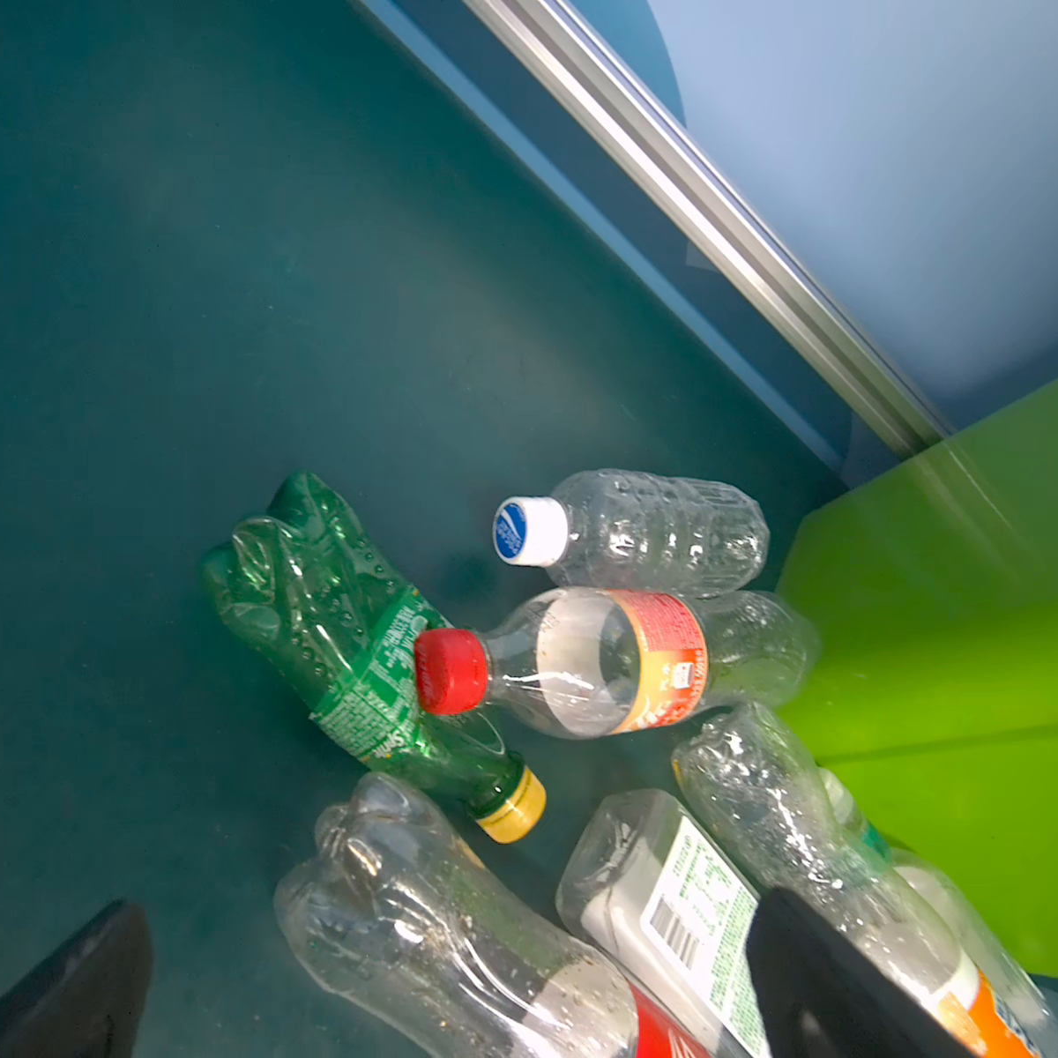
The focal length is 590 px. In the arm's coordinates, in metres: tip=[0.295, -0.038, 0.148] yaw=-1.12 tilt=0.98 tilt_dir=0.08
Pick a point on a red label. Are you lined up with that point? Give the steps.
Red label: at (663, 622)
Going straight down, the gripper lands at: (245, 880)
Offset right in the image ≈ 0.141 m
Offset up in the image ≈ 0.086 m
Image right, in the arm's axes = (cos(yaw), sin(yaw)) = (cos(-1.12), sin(-1.12)) = (0.436, -0.900)
Image up, in the arm's axes = (-sin(yaw), cos(yaw)) = (0.900, 0.436)
Move = offset right × image right + offset up × image up = 0.141 × (0.436, -0.900) + 0.086 × (0.900, 0.436) = (0.139, -0.089) m
New position = tip + move = (0.295, -0.038) + (0.139, -0.089) = (0.434, -0.127) m
Length of the move = √(0.139² + (-0.089)²) = 0.165 m
Lined up (within 0.02 m)? 0.165 ≥ 0.02, so no
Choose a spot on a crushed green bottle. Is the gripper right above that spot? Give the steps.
Crushed green bottle: at (305, 585)
Going straight down, the gripper lands at: (245, 880)
Offset right in the image ≈ -0.002 m
Offset up in the image ≈ 0.083 m
Image right, in the arm's axes = (cos(yaw), sin(yaw)) = (cos(-1.12), sin(-1.12)) = (0.436, -0.900)
Image up, in the arm's axes = (-sin(yaw), cos(yaw)) = (0.900, 0.436)
Move = offset right × image right + offset up × image up = -0.002 × (0.436, -0.900) + 0.083 × (0.900, 0.436) = (0.074, 0.038) m
New position = tip + move = (0.295, -0.038) + (0.074, 0.038) = (0.369, 0.000) m
Length of the move = √(0.074² + 0.038²) = 0.083 m
Lined up (within 0.02 m)? 0.083 ≥ 0.02, so no
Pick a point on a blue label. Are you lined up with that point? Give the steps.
Blue label: at (510, 519)
Going straight down, the gripper lands at: (245, 880)
Offset right in the image ≈ 0.090 m
Offset up in the image ≈ 0.134 m
Image right, in the arm's axes = (cos(yaw), sin(yaw)) = (cos(-1.12), sin(-1.12)) = (0.436, -0.900)
Image up, in the arm's axes = (-sin(yaw), cos(yaw)) = (0.900, 0.436)
Move = offset right × image right + offset up × image up = 0.090 × (0.436, -0.900) + 0.134 × (0.900, 0.436) = (0.160, -0.023) m
New position = tip + move = (0.295, -0.038) + (0.160, -0.023) = (0.455, -0.061) m
Length of the move = √(0.160² + (-0.023)²) = 0.162 m
Lined up (within 0.02 m)? 0.162 ≥ 0.02, so no
